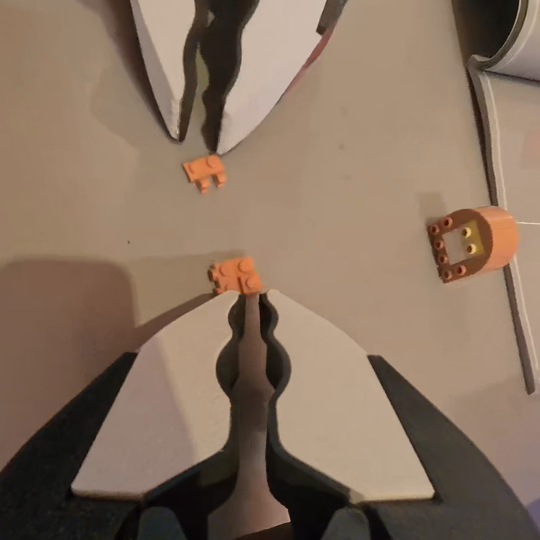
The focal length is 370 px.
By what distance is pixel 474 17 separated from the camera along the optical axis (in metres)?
0.260

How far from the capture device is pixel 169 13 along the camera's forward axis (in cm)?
13.8

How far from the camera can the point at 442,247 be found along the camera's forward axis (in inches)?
7.60

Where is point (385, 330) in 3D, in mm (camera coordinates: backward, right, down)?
(-176, 55, 31)

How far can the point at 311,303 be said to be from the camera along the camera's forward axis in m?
0.167

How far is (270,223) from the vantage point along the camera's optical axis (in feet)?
0.562

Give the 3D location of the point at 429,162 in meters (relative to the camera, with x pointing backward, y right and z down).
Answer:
(-0.215, 0.086, -0.055)

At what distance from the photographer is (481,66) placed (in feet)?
0.774

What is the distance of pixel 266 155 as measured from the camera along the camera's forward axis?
181 mm

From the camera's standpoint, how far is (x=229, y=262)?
15.4cm

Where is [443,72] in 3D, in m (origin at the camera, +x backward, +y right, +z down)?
(-0.237, 0.099, -0.110)

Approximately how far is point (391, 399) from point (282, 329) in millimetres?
35

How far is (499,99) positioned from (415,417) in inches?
9.10

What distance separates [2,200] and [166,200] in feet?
0.194

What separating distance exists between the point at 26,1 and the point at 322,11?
0.397 ft

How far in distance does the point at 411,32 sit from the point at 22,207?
0.227 m

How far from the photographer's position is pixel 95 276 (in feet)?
0.458
